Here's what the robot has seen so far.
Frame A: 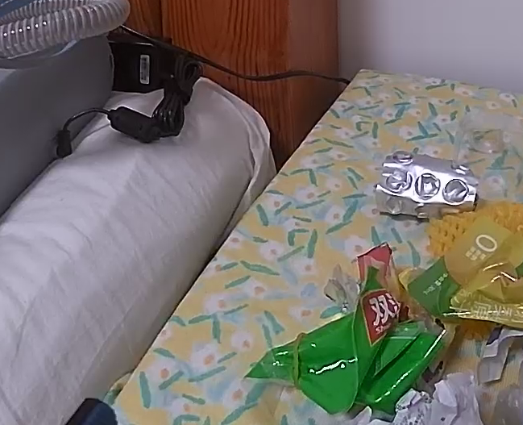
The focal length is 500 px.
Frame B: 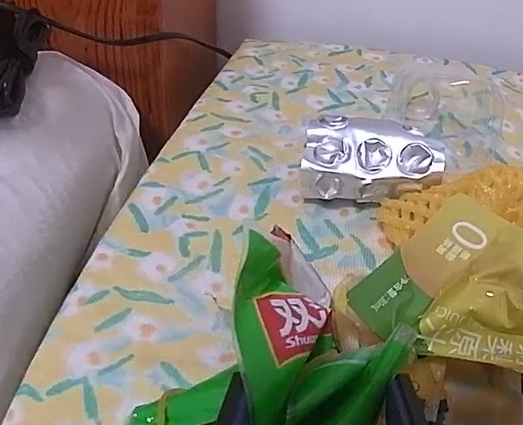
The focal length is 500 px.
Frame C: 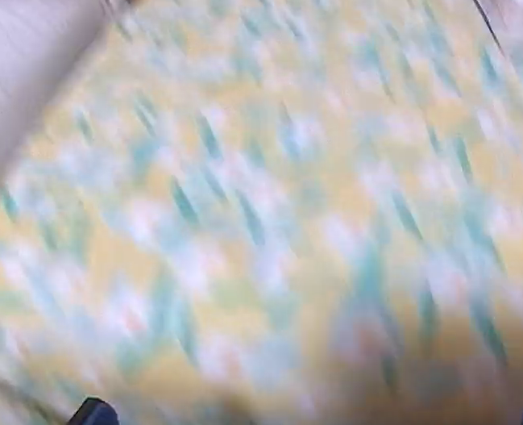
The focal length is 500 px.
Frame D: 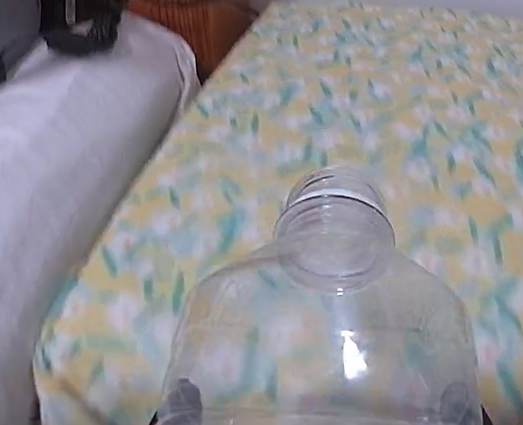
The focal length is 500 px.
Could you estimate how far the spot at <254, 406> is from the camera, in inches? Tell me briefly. The spot at <254, 406> is at a depth of 3.1 in.
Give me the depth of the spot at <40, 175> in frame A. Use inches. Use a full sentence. The spot at <40, 175> in frame A lies at roughly 15.2 in from the camera.
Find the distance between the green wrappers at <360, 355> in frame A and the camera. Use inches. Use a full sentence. The green wrappers at <360, 355> in frame A sits 8.4 in from the camera.
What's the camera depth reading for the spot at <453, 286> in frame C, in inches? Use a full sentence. Measured from the camera, the spot at <453, 286> in frame C is 6.7 in away.
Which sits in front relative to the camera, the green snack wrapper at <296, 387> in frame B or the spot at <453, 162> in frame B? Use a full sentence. Of the two, the green snack wrapper at <296, 387> in frame B and the spot at <453, 162> in frame B, the one nearest the camera is the green snack wrapper at <296, 387> in frame B.
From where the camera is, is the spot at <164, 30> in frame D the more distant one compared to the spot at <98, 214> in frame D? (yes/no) Yes
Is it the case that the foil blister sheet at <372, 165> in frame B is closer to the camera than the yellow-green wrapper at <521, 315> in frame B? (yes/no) No
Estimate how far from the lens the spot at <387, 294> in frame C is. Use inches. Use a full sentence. The distance between the camera and the spot at <387, 294> in frame C comes out to 6.7 in.
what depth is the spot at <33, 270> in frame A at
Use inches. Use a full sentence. Seen from the camera, the spot at <33, 270> in frame A lies at a depth of 11.5 in.
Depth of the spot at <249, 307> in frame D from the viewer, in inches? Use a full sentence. The spot at <249, 307> in frame D sits 3.6 in from the camera.
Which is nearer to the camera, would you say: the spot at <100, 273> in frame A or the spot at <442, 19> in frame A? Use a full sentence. Checking the spot at <100, 273> in frame A against the spot at <442, 19> in frame A, the one with less depth is the spot at <100, 273> in frame A.
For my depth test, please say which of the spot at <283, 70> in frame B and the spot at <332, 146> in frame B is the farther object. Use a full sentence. Comparing the spot at <283, 70> in frame B with the spot at <332, 146> in frame B, the object at greater depth is the spot at <283, 70> in frame B.
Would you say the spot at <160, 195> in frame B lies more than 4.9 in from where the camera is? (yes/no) Yes
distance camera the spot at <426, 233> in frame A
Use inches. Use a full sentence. The range from the camera to the spot at <426, 233> in frame A is 13.7 in.
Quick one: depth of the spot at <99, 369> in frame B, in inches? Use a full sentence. Looking through the camera, the spot at <99, 369> in frame B is about 7.2 in away.
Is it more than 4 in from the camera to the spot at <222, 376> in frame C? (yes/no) Yes
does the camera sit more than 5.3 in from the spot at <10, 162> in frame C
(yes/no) Yes
